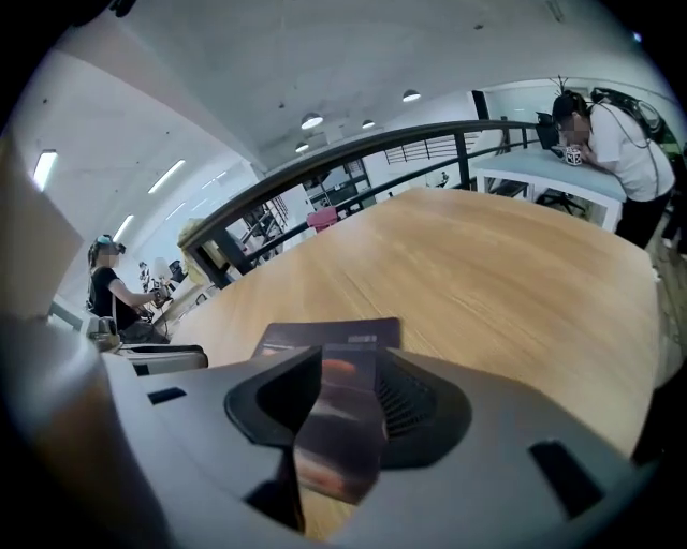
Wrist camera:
what depth is point <444, 143> at
Give it in millimetres. Answer: Estimated at 4075 millimeters.
Which of point <348, 147> and point <233, 341> is the camera farther from? Answer: That would be point <348, 147>.
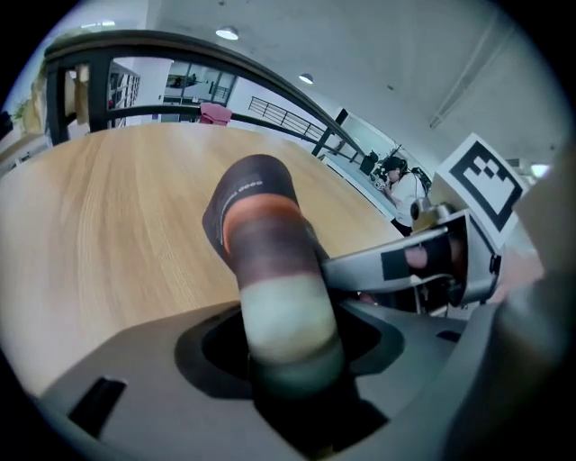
what depth is point <274, 304> at
Give it in millimetres. Answer: Estimated at 69 millimeters.
Which of point <184, 280> and point <366, 131> is the camera farther from? Answer: That would be point <366, 131>.
